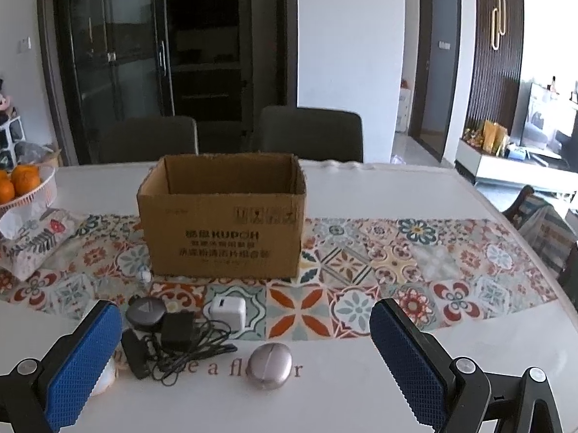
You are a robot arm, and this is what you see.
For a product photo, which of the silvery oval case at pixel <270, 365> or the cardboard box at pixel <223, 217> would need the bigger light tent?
the cardboard box
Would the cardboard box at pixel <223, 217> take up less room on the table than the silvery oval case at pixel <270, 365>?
no
